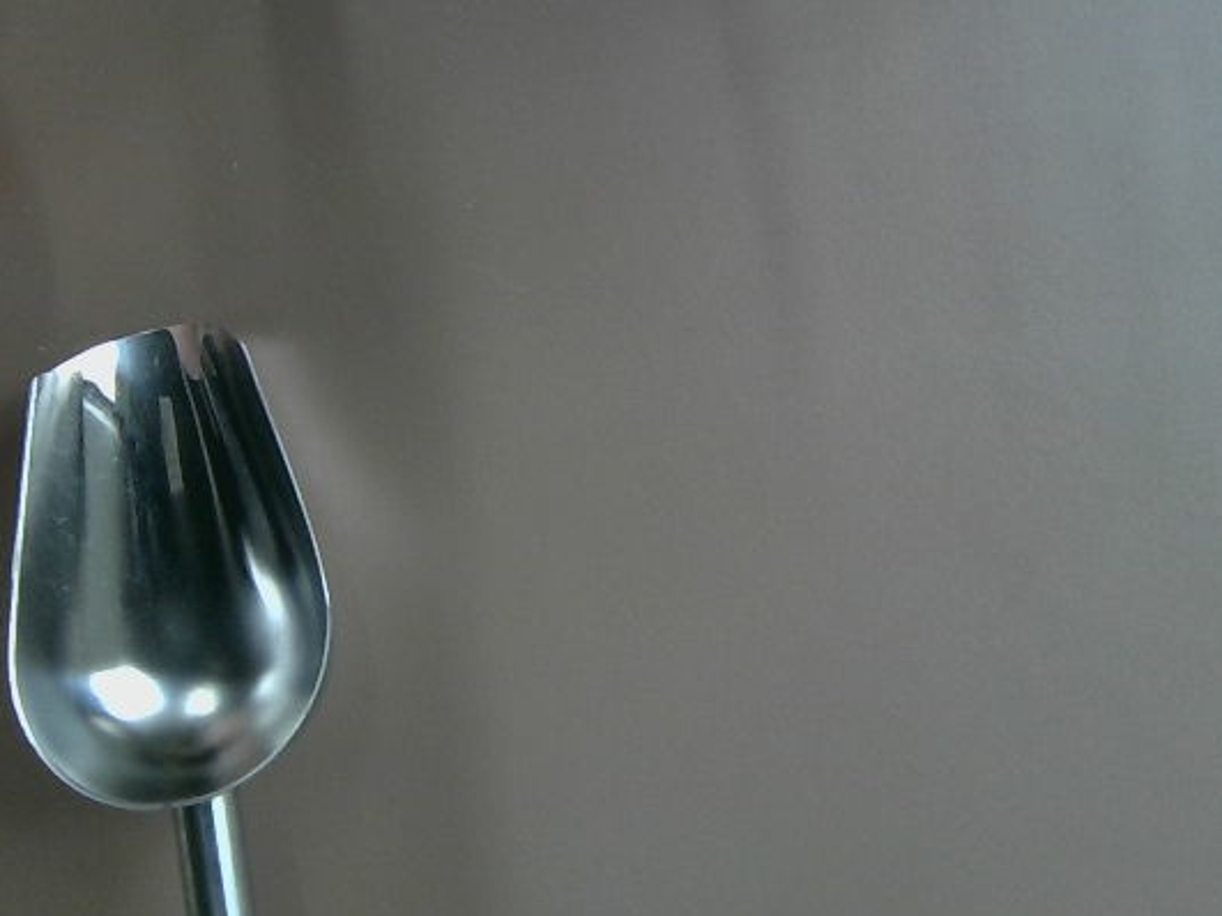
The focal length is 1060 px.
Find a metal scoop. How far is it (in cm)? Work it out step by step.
Location: (166, 576)
Edge pixels: (158, 807), (186, 325)
Size in pixels = √((186 - 158)² + (807 - 325)²) = 483 px
Real size ≈ 14.7 cm
Depth = focal length × real size / size in pixels = 1060 × 14.7 / 483 = 32.3 cm
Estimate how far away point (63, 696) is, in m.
0.32
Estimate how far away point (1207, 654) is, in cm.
35.5
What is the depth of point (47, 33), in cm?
35.8
